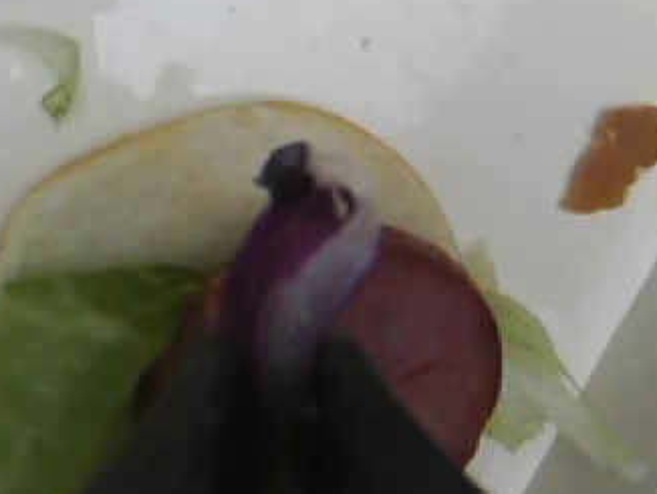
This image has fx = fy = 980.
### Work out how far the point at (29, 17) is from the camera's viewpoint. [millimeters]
161

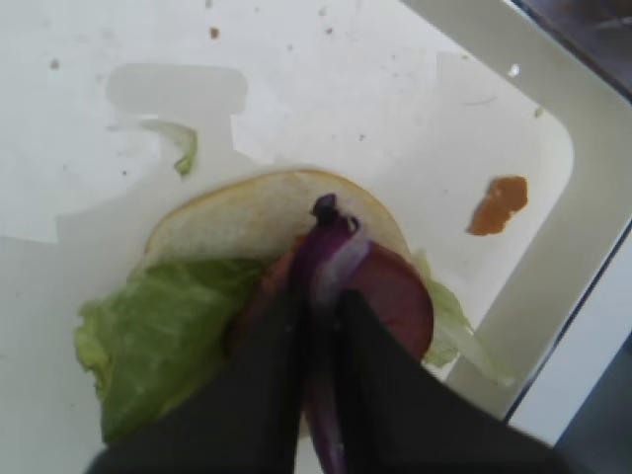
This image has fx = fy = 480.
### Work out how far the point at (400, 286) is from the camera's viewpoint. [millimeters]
136

